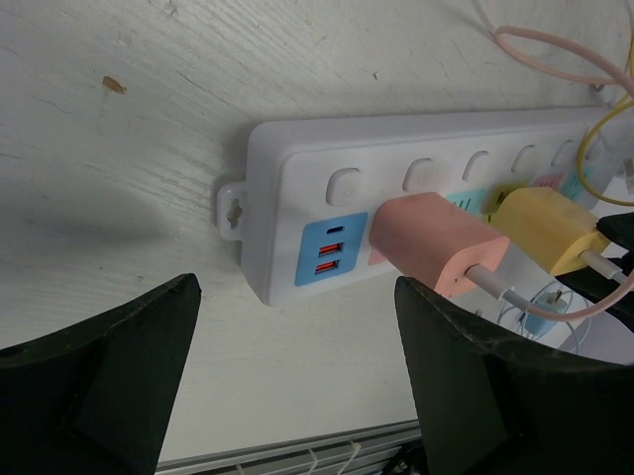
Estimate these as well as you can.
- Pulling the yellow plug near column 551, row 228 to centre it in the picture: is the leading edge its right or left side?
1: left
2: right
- 1
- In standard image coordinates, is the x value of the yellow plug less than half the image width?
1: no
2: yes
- 1
